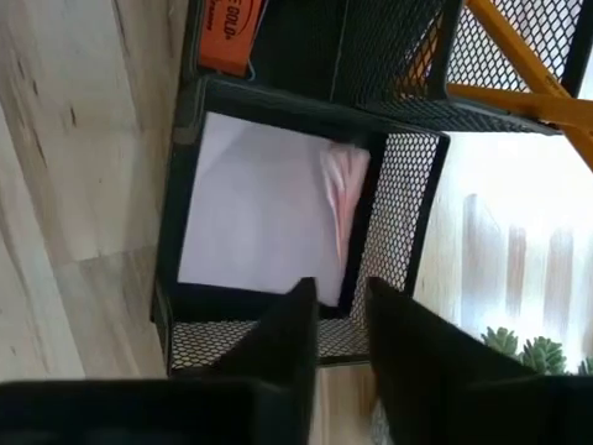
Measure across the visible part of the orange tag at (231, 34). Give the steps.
Physical size ≈ 1.8 cm
Endpoints: (203, 29), (252, 38)
Apparent size = √((252 - 203)² + (38 - 29)²) = 50 px
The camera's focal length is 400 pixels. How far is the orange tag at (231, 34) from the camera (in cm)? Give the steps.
Distance = focal length × physical size / apparent size = 400 × 1.8 / 50 = 14.4 cm
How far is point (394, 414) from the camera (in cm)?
8.0
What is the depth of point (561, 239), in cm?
30.1
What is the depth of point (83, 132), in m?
0.15
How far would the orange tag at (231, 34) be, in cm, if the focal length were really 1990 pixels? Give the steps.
Distance = focal length × physical size / apparent size = 1990 × 1.8 / 50 = 71.6 cm
